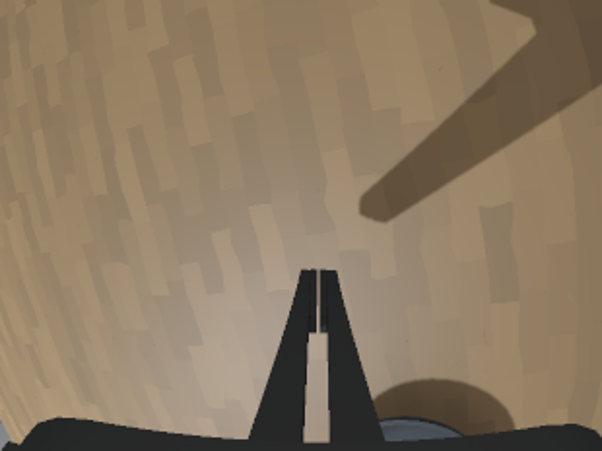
Q1. Tell me the distance between the camera and the spot at <494, 105>.
A1. Roughly 155 millimetres

Q2. Roughly how far is the spot at <14, 30> from the spot at <480, 280> in the actual scene?
A2. Roughly 319 millimetres

Q3. What is the true 3D distance from the spot at <33, 133> to the spot at <494, 105>?
A3. Roughly 268 millimetres

Q4. the depth at the spot at <14, 30>?
A4. Roughly 238 millimetres

Q5. Need to know if the spot at <498, 96> is further from the camera than the spot at <418, 267>.
A5. No

Q6. Range to the spot at <33, 133>?
A6. Roughly 250 millimetres

